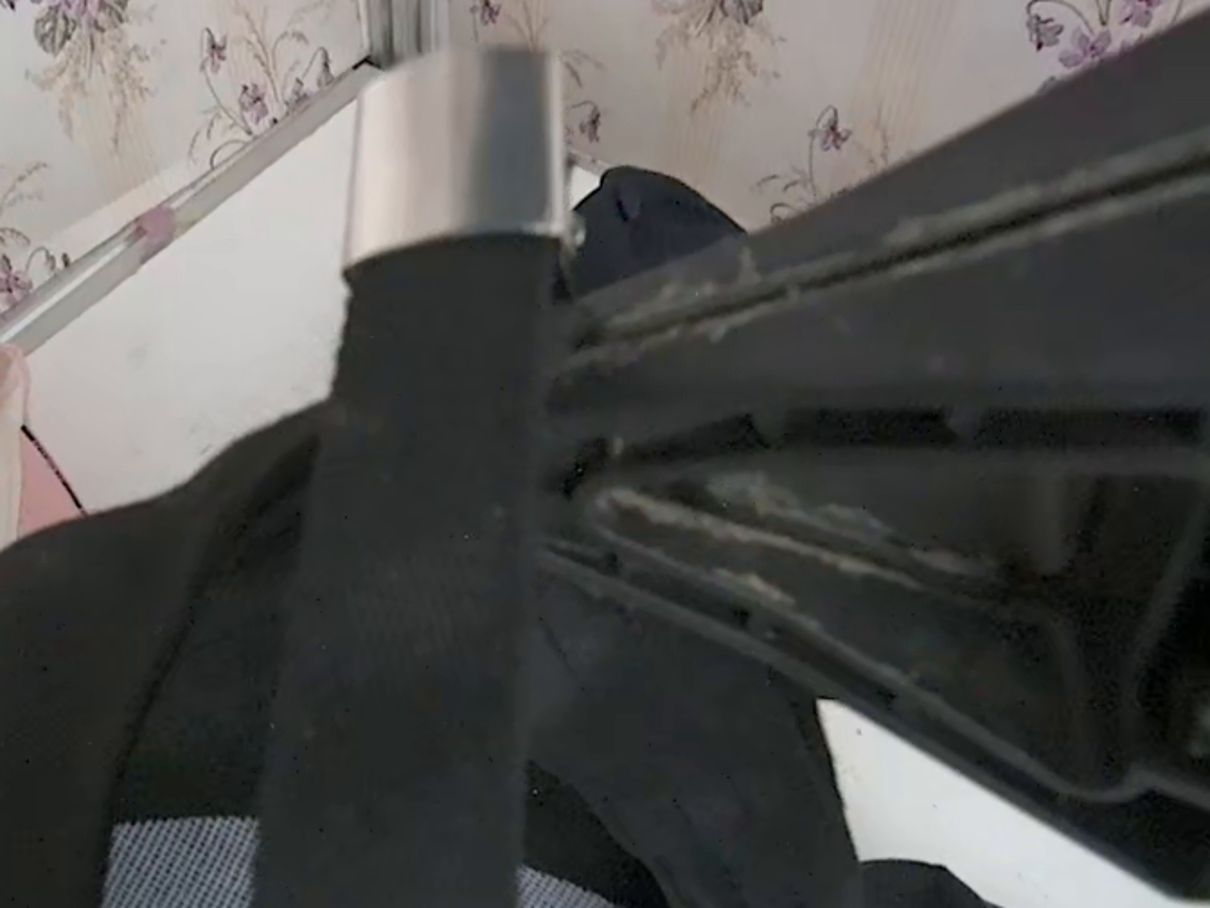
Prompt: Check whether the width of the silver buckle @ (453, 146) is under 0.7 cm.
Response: no

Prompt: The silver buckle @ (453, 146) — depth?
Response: about 9.8 cm

